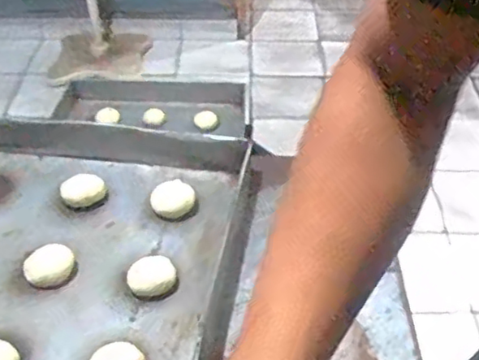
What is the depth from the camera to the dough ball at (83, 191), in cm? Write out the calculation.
Edges: (58, 191), (107, 191)
Real span across the line of sight ~ 6.6 cm
Apparent span = 107 - 58 = 49 px
Focal length ~ 630 px
Depth = focal length * real span / apparent span = 630 * 6.6 / 49 = 84.9 cm
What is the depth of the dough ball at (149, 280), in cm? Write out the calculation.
Edges: (125, 277), (178, 277)
Real span across the line of sight ~ 6.3 cm
Apparent span = 178 - 125 = 53 px
Depth = focal length * real span / apparent span = 630 * 6.3 / 53 = 74.9 cm
